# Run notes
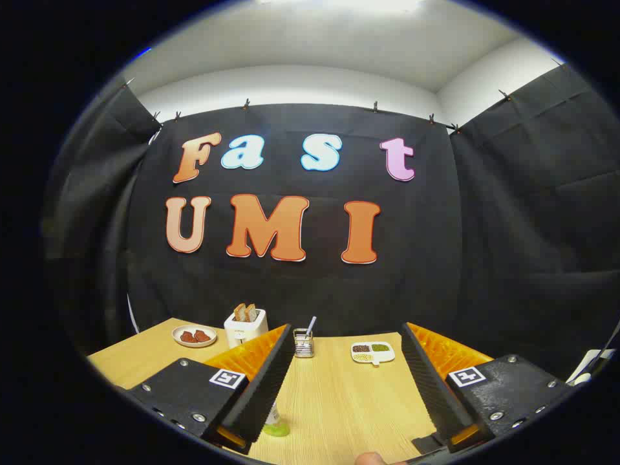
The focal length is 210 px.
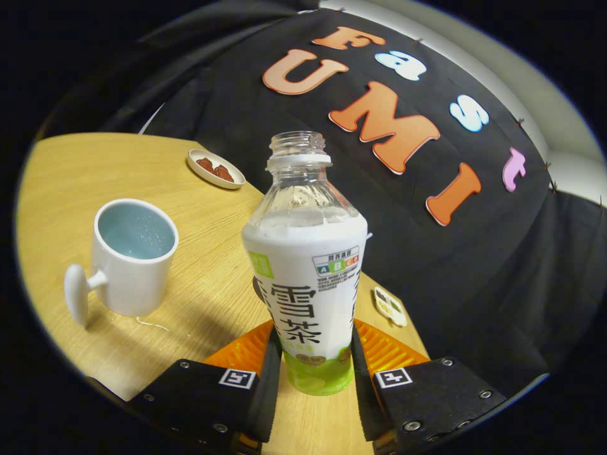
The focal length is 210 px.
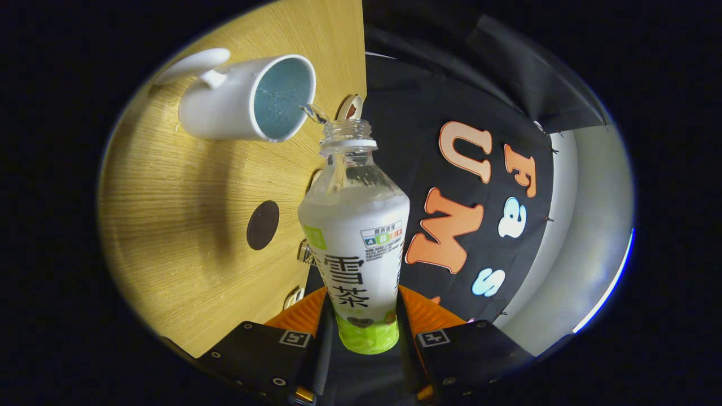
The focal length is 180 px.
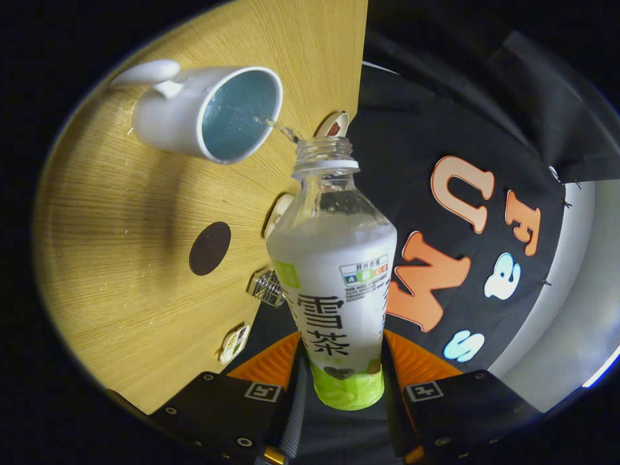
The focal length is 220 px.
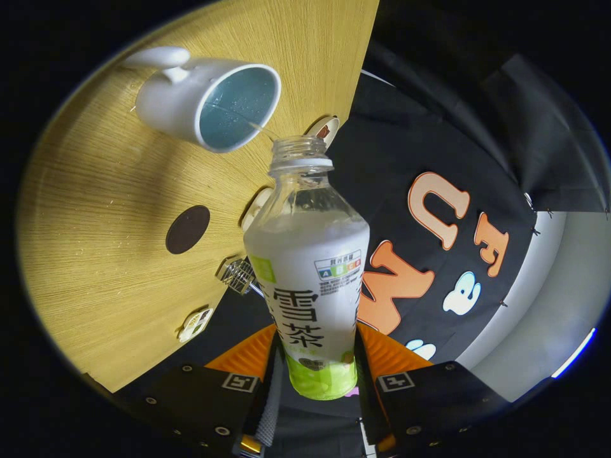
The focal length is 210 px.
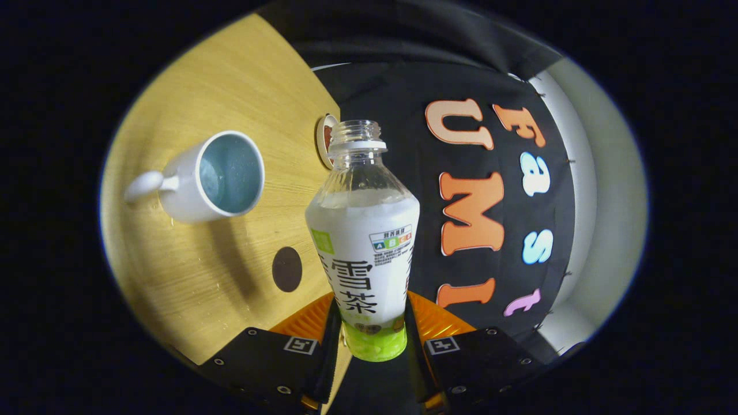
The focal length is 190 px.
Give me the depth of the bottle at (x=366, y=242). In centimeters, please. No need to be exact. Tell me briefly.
Around 8 centimetres.
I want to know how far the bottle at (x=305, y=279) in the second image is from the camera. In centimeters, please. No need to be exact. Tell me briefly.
Depth: 8 centimetres.
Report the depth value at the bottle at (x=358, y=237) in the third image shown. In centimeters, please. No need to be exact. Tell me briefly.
Estimated at 8 centimetres.
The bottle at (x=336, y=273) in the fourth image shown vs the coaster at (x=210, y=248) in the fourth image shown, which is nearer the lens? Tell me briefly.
Looks like the bottle.
